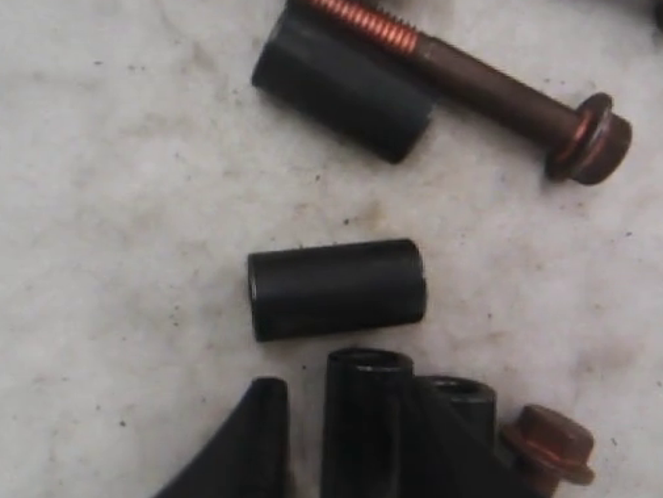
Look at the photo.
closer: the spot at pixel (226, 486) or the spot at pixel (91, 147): The spot at pixel (226, 486)
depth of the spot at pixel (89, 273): 0.130 m
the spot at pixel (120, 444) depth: 0.133 m
